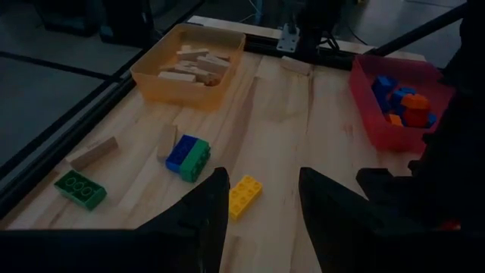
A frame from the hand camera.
**If the gripper slid straight sideways into the tan wooden block seen at [89, 152], which side of the tan wooden block seen at [89, 152], as the camera sees it, would take the hit, right or left?
[A] right [B] left**
[A] right

**The gripper is over the small yellow plastic brick seen at [245, 192] and must go to the tan wooden block seen at [89, 152]. Which way across the image should it move, left or right?
[A] right [B] left**
[B] left

**The small yellow plastic brick seen at [245, 192] is not as close as the green brick seen at [74, 186] to which side edge of the photo, right or left?
[A] left [B] right**
[A] left

**From the camera's view, which side of the gripper is the green brick seen at [74, 186] not on, left or right?
[A] left [B] right**
[B] right

